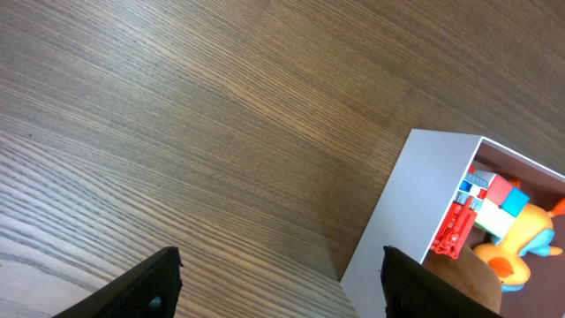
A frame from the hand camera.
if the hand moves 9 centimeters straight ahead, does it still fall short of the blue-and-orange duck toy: Yes
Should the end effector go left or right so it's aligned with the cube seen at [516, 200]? Right
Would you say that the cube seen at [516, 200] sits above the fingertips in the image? Yes
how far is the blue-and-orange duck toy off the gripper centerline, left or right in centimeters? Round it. Right: 26 centimeters
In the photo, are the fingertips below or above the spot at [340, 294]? Above
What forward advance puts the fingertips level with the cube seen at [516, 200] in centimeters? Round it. 16 centimeters
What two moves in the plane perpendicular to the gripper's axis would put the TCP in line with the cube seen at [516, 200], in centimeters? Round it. Right: 23 centimeters, down: 9 centimeters
